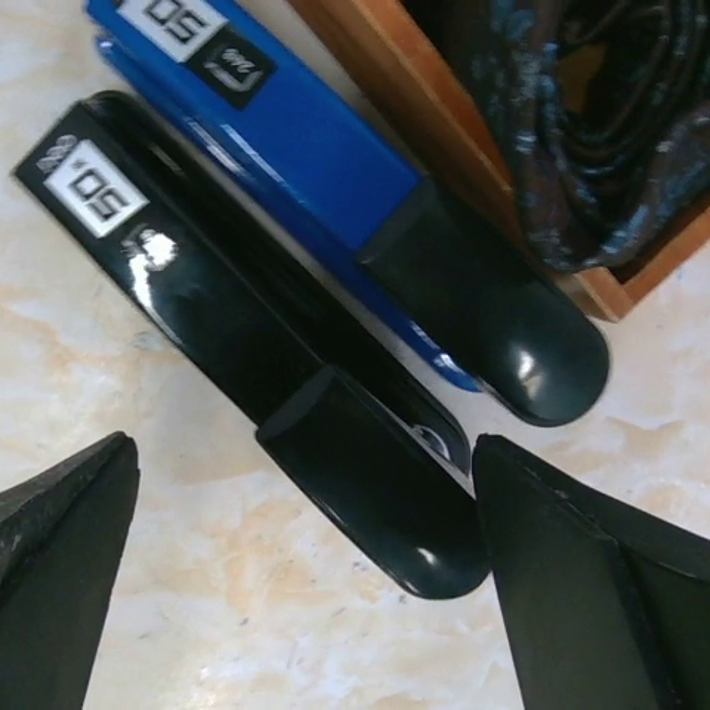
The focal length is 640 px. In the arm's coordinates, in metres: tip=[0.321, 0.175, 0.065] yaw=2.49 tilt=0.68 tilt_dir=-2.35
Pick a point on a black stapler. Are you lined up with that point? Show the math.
Black stapler: at (261, 348)
Going straight down, the gripper lands at: (307, 447)
Gap right in the picture: about -0.010 m
Gap up in the picture: about 0.024 m
Picture right, in the arm's axes = (cos(yaw), sin(yaw)) = (cos(2.49), sin(2.49)) = (-0.795, 0.606)
Picture up, in the arm's axes = (-sin(yaw), cos(yaw)) = (-0.606, -0.795)
Move = gap right * picture right + gap up * picture up = -0.010 * (-0.795, 0.606) + 0.024 * (-0.606, -0.795) = (-0.007, -0.025) m
New position = tip + move = (0.321, 0.175) + (-0.007, -0.025) = (0.314, 0.150) m
Distance to move = sqrt((-0.007)^2 + (-0.025)^2) = 0.026 m
Lined up (within 0.02 m)? 0.026 >= 0.02, so no
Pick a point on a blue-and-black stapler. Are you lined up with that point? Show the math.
Blue-and-black stapler: at (318, 148)
Going straight down, the gripper lands at: (307, 447)
Gap right in the picture: about 0.002 m
Gap up in the picture: about 0.067 m
Picture right, in the arm's axes = (cos(yaw), sin(yaw)) = (cos(2.49), sin(2.49)) = (-0.795, 0.606)
Picture up, in the arm's axes = (-sin(yaw), cos(yaw)) = (-0.606, -0.795)
Move = gap right * picture right + gap up * picture up = 0.002 * (-0.795, 0.606) + 0.067 * (-0.606, -0.795) = (-0.042, -0.052) m
New position = tip + move = (0.321, 0.175) + (-0.042, -0.052) = (0.279, 0.123) m
Distance to move = sqrt((-0.042)^2 + (-0.052)^2) = 0.067 m
Lined up (within 0.02 m)? 0.067 >= 0.02, so no
